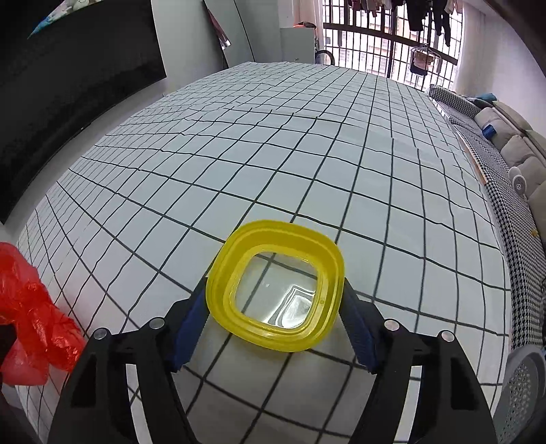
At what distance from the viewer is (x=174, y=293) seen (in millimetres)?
138

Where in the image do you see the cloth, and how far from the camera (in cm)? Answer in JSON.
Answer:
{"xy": [273, 137], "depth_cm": 25.4}

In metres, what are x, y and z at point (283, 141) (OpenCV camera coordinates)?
(0.012, -0.116, 0.247)

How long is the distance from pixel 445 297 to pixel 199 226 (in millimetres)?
214

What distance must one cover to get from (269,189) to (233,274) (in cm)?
10.0

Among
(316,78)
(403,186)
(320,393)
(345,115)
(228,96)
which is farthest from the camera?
(316,78)

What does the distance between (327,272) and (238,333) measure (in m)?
0.057

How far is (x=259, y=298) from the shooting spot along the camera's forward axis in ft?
0.440

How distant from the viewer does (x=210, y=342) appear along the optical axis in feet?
0.384

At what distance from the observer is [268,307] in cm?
13.0

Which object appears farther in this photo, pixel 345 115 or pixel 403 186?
pixel 345 115

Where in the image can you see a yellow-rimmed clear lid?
[276,287]

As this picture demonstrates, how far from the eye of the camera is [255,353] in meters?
0.112

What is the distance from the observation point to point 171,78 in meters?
1.131

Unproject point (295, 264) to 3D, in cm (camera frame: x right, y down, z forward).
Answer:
(1.5, 2.2, 14.7)

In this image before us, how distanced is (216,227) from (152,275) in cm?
6.8

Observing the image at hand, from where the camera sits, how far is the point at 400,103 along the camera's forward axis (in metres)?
0.365

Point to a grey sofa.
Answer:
(512, 143)

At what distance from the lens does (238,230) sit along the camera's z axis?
13.1cm

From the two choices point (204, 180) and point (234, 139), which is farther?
point (234, 139)
